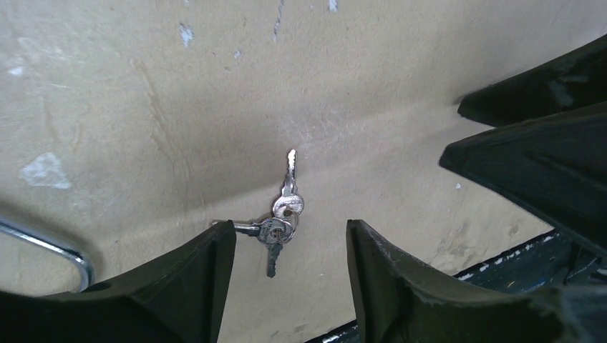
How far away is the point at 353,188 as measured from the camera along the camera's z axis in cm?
19.9

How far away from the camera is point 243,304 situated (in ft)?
0.662

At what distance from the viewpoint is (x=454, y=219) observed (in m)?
0.252

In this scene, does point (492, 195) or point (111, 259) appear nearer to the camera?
point (111, 259)

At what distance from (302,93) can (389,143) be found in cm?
6.8

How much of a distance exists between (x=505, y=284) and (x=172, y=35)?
1.214ft

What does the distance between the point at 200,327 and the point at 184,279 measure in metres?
0.024

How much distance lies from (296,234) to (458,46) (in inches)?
6.06

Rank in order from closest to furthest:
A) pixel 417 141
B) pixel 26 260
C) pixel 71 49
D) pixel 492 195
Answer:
pixel 71 49
pixel 26 260
pixel 417 141
pixel 492 195

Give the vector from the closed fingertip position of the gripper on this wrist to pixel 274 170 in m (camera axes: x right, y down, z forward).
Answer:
(-0.011, -0.027, 0.025)

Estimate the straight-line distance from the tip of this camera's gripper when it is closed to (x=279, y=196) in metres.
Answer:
0.036

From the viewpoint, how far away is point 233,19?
137 mm

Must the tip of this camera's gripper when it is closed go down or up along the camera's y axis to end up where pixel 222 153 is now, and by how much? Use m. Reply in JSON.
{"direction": "up", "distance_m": 0.036}

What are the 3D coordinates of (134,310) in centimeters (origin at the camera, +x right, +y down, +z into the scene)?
(-3.5, 2.7, 6.1)

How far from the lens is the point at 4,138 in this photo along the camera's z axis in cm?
12.2

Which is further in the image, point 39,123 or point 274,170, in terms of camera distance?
point 274,170

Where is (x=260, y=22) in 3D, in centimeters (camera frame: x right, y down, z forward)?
(-2.2, -7.0, 14.1)

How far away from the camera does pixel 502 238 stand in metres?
0.292

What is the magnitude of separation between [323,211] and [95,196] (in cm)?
12.3

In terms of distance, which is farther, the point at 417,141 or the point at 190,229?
the point at 417,141

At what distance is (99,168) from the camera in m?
0.139

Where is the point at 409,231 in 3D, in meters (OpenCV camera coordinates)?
(0.078, 0.044, 0.236)

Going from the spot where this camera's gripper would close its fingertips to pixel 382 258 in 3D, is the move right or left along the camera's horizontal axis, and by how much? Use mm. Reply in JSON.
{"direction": "right", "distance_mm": 31}

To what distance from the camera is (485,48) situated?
19.6cm

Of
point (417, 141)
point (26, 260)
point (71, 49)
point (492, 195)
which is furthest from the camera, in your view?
point (492, 195)

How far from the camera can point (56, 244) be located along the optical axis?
0.455 feet

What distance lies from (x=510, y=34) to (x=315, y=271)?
0.205m
